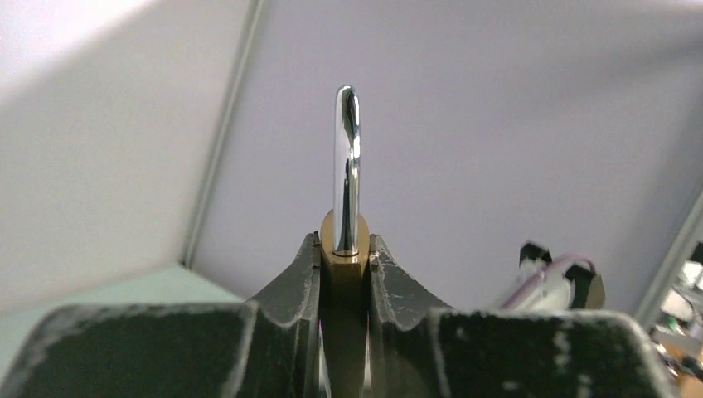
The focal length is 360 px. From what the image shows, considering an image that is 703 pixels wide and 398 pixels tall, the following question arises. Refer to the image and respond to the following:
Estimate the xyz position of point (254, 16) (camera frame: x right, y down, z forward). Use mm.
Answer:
(-257, -475, 918)

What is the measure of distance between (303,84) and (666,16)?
0.749 m

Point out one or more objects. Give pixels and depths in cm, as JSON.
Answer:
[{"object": "chrome shackle", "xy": [346, 166], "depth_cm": 10.3}]

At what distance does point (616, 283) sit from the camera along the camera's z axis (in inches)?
27.76

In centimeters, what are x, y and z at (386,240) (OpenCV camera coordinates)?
(7.7, 9.6, 84.2)

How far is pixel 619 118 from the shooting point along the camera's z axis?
0.690 metres

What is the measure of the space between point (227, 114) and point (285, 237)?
1.192 feet

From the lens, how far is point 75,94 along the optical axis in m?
0.597

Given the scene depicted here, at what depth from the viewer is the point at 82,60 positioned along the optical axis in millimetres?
588

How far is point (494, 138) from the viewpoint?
76.1 cm

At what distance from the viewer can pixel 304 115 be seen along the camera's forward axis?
0.891 meters

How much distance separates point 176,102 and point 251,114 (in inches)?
7.49

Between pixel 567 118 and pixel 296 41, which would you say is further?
pixel 296 41

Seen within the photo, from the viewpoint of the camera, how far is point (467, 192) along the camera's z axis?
30.82 inches

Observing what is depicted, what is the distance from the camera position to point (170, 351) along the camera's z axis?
0.106 ft

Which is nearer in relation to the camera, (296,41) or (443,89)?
(443,89)

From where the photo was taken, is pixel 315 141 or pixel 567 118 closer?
pixel 567 118

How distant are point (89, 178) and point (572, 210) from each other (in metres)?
0.950
